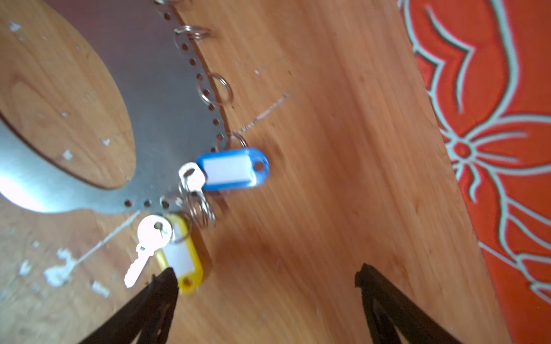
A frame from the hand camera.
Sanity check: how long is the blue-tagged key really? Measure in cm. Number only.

4.2

